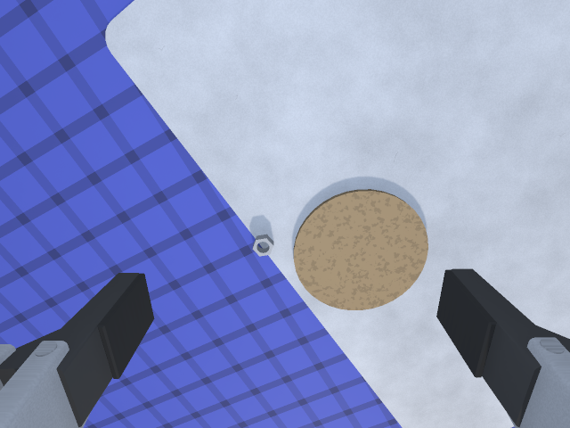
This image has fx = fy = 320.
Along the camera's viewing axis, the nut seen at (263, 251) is 8.8 inches out.
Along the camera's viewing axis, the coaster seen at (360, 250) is 8.8 inches out.
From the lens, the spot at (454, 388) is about 11.0 inches away.
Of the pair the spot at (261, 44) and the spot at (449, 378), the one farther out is the spot at (449, 378).
